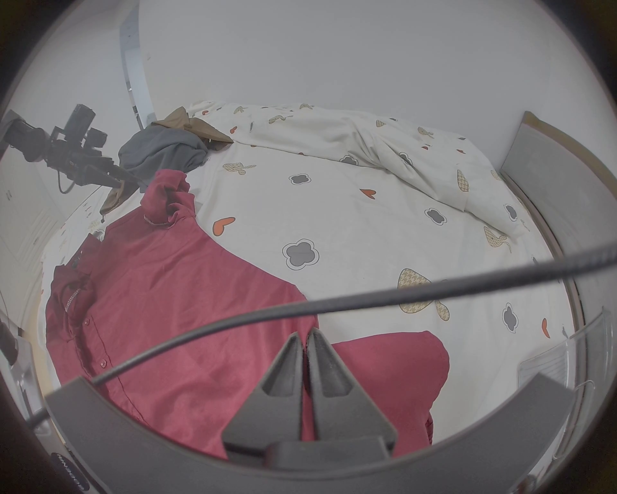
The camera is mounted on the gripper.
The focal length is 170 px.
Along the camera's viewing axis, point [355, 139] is 36.1 centimetres out.
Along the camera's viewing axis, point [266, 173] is 35.7 centimetres out.
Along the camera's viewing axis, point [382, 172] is 36.5 centimetres out.
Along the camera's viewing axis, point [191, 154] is 38.5 centimetres out.
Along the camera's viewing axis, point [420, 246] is 21.8 centimetres out.
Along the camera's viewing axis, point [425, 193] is 30.7 centimetres out.
